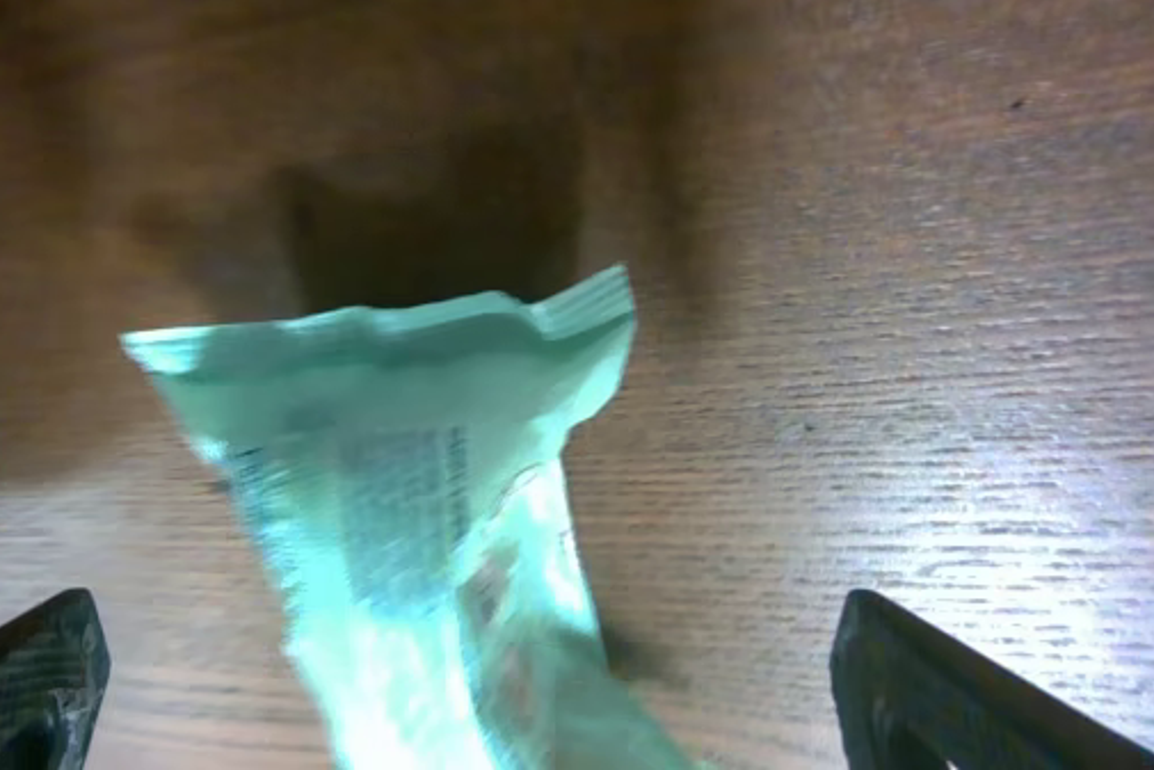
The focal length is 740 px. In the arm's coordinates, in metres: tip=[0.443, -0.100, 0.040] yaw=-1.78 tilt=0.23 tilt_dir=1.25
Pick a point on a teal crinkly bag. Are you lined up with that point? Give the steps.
Teal crinkly bag: pixel (382, 419)
Where the gripper would land: (485, 593)
Offset right in the image: about -0.017 m
Offset up in the image: about 0.020 m
Image right, in the arm's axes = (cos(yaw), sin(yaw)) = (cos(-1.78), sin(-1.78)) = (-0.208, -0.978)
Image up, in the arm's axes = (-sin(yaw), cos(yaw)) = (0.978, -0.208)
Move = offset right * image right + offset up * image up = -0.017 * (-0.208, -0.978) + 0.020 * (0.978, -0.208) = (0.023, 0.012) m
Goal = tip + move = (0.443, -0.100) + (0.023, 0.012) = (0.466, -0.088) m
Distance to move = sqrt(0.023^2 + 0.012^2) = 0.026 m
Lined up (within 0.02 m)? 0.026 >= 0.02, so no
